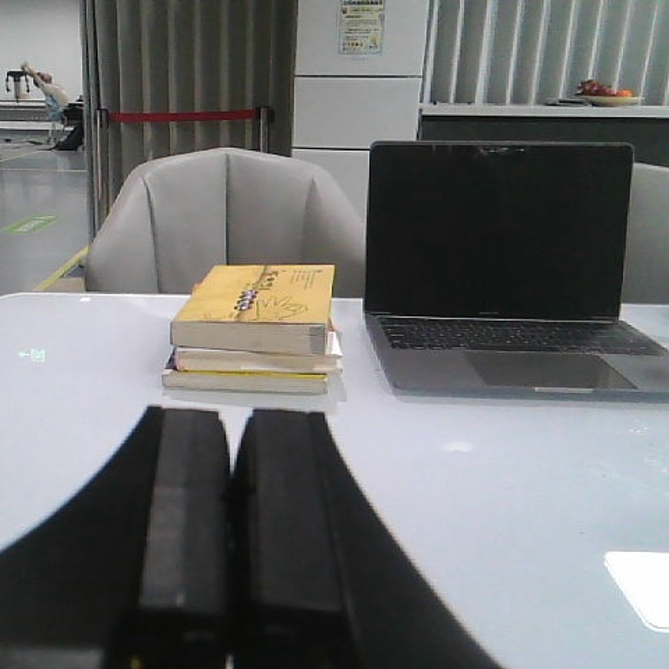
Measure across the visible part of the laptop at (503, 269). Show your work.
Real span ≈ 29.6 cm
Edges: (367, 268), (622, 270)
Span in the image = √((622 − 367)² + (270 − 268)²) = 255 px
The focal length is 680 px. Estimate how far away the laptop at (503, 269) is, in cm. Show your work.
Depth = focal length × real span ÷ span in the image = 680 × 29.6 ÷ 255 = 78.9 cm
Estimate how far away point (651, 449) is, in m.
0.540
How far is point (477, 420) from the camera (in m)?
0.584
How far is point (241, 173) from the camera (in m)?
1.196
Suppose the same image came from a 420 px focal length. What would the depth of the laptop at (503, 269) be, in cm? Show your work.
Depth = focal length × real span ÷ span in the image = 420 × 29.6 ÷ 255 = 48.8 cm
